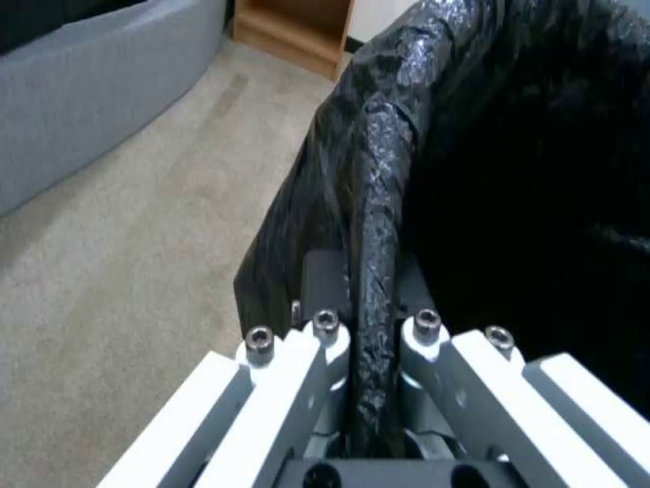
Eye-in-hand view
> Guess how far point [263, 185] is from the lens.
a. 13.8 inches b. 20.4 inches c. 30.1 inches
c
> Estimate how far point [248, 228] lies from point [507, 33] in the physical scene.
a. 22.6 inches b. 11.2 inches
a
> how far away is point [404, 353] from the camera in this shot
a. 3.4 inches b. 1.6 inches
a
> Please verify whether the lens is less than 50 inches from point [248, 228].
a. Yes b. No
a
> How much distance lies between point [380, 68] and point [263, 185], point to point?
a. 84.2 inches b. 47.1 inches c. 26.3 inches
c
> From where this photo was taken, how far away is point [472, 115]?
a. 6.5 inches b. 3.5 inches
a
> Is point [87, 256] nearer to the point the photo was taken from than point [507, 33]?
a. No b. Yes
a
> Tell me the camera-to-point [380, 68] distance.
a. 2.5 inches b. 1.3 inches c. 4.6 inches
c
